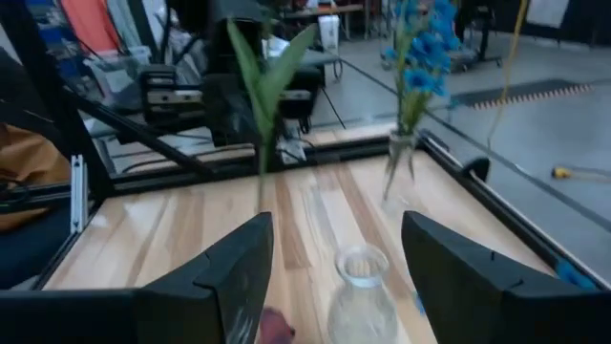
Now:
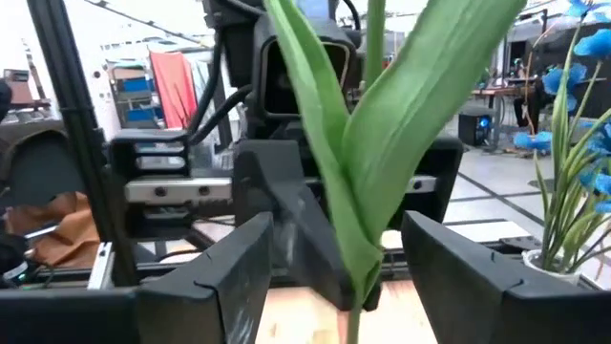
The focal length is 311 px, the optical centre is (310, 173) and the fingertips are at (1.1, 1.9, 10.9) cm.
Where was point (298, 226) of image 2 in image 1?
[240, 115]
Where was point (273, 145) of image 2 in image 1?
[224, 76]
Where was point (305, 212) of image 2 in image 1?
[243, 110]
